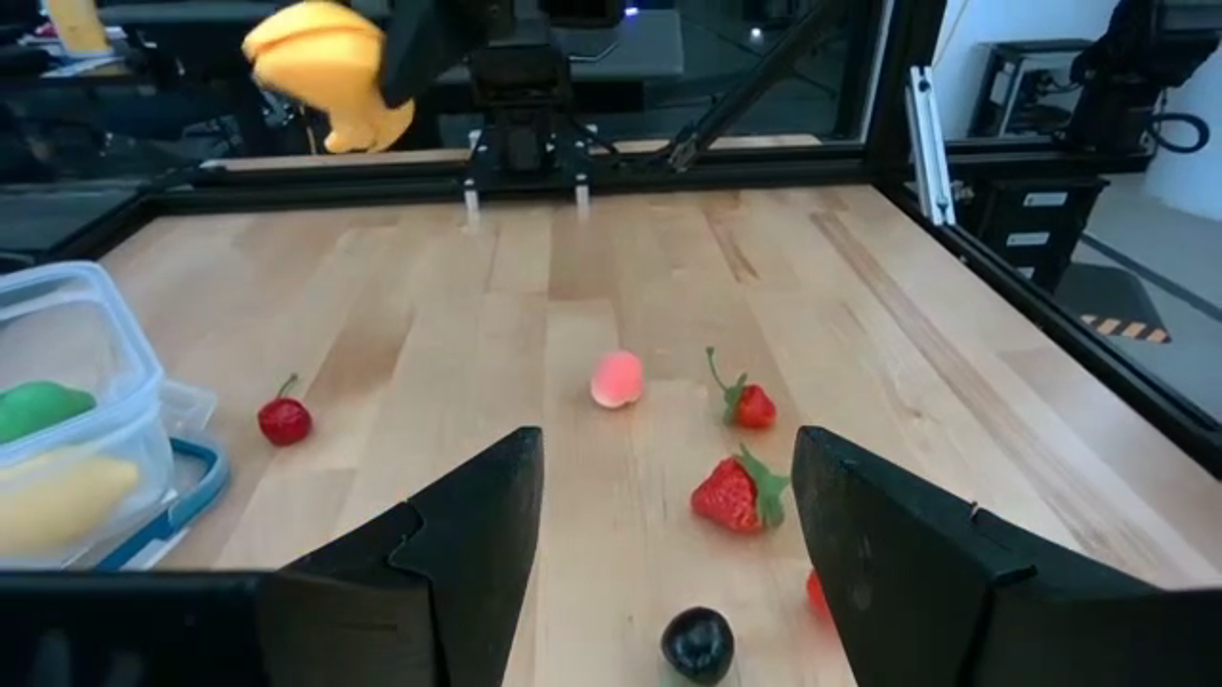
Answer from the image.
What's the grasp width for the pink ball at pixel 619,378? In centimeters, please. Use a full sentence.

A grasp on the pink ball at pixel 619,378 requires a jaw opening of about 2.7 centimeters.

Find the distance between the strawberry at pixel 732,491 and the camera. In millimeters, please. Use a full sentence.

The strawberry at pixel 732,491 lies at roughly 265 millimeters from the camera.

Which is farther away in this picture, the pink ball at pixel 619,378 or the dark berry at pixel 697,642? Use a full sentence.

Given the pink ball at pixel 619,378 and the dark berry at pixel 697,642, the farther one from the lens is the pink ball.

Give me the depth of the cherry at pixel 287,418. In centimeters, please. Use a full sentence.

From the viewpoint of this photo, the cherry at pixel 287,418 is 32.3 centimeters away.

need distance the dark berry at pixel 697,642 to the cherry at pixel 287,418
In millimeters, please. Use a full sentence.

Taking depth into account, the dark berry at pixel 697,642 and the cherry at pixel 287,418 are 238 millimeters apart.

